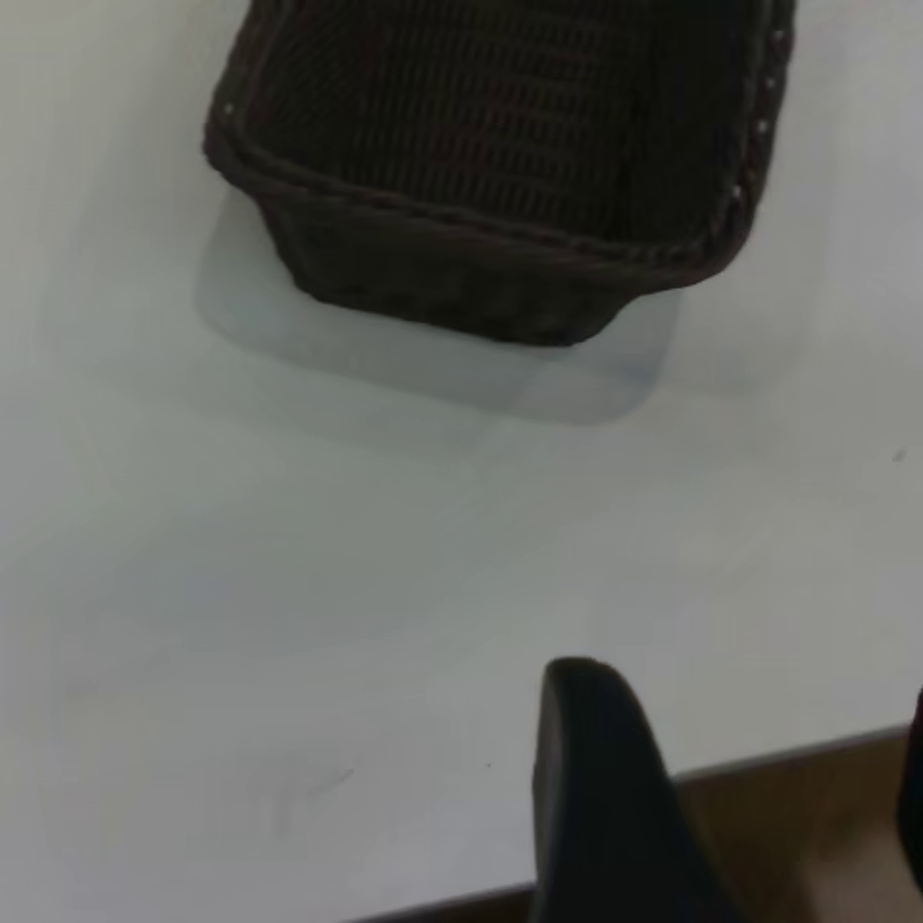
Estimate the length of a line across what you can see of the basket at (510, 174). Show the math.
True size ≈ 19.5 cm
Edge pixels: (220, 174), (766, 174)
Apparent size = 766 - 220 = 546 px
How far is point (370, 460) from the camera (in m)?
0.485
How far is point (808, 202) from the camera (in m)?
0.537
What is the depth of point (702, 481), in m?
0.480
